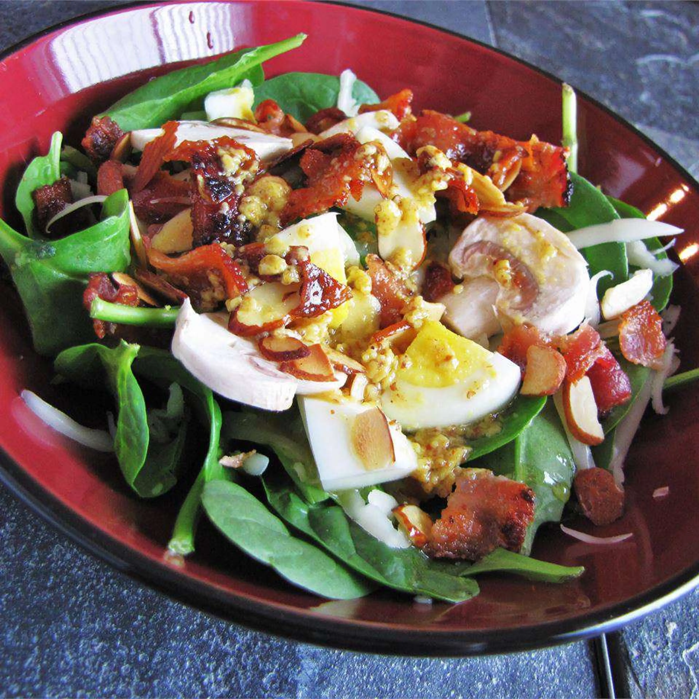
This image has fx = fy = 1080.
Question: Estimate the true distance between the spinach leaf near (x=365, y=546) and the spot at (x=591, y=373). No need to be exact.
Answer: 8 cm

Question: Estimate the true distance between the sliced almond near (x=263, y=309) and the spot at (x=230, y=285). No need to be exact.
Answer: 1 cm

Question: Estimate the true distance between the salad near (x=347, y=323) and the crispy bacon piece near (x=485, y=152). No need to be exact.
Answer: 8 cm

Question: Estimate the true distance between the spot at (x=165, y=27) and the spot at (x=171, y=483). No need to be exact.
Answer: 14 cm

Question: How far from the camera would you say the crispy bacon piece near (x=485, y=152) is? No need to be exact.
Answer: 32 cm

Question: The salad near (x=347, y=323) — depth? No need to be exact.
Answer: 28 cm

